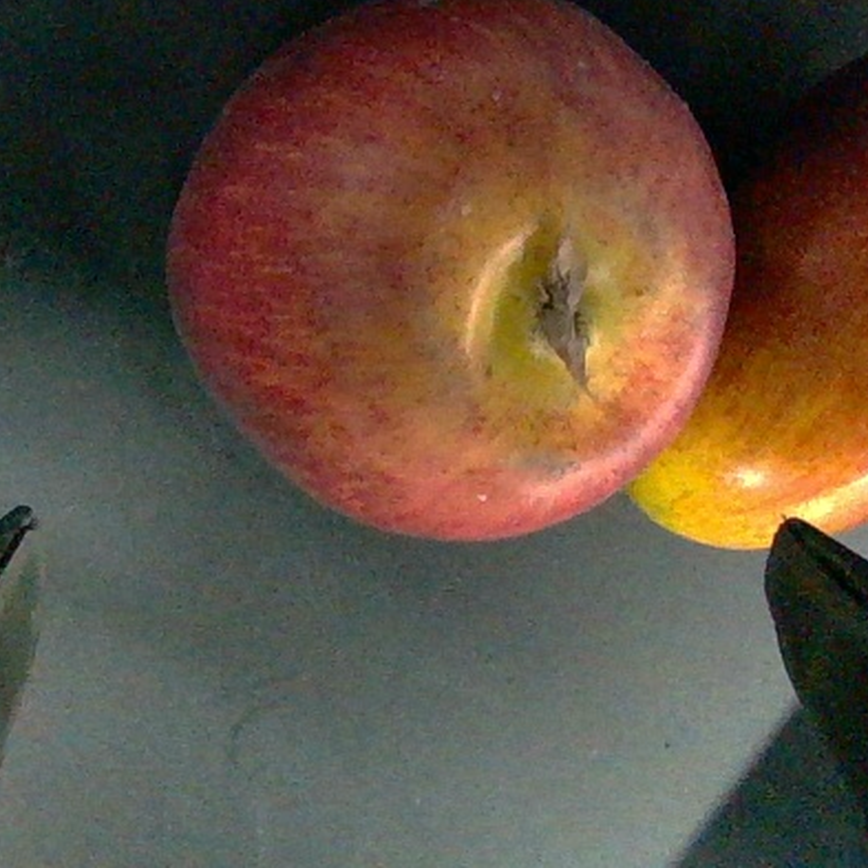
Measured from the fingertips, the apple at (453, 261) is 3 centimeters away.
